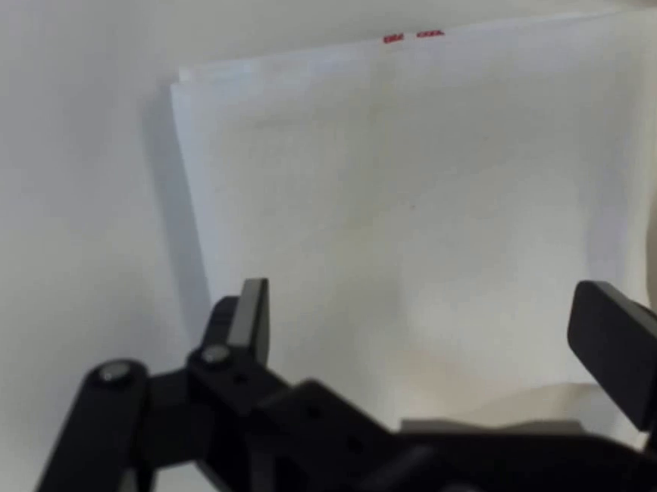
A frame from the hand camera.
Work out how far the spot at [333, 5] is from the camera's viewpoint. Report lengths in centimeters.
18.8 centimeters
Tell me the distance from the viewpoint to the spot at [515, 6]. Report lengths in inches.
7.9 inches
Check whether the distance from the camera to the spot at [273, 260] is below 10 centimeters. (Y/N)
N
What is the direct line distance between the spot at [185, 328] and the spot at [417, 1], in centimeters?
14.6 centimeters
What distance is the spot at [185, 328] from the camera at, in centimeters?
21.2 centimeters
